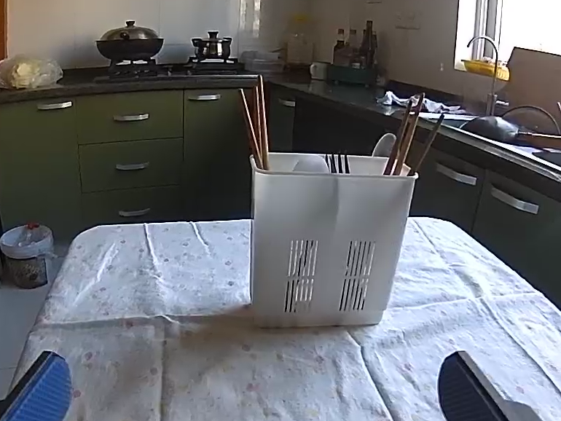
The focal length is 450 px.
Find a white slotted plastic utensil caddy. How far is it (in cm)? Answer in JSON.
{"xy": [328, 234], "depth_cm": 38.4}
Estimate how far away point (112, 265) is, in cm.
52.3
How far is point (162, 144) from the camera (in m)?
1.927
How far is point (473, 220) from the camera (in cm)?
93.6
